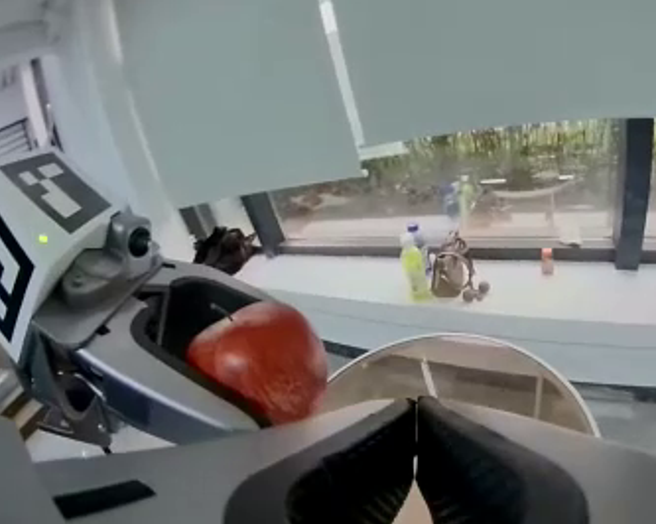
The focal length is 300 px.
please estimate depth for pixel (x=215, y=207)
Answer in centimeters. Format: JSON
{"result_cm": 256.7}
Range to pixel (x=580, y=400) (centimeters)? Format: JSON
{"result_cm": 42.8}
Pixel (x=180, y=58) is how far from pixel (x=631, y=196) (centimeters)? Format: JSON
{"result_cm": 219.9}
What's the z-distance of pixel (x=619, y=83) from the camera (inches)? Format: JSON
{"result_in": 18.2}
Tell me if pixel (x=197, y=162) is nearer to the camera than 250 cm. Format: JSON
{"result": true}
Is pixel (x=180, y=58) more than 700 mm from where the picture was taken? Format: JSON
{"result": true}
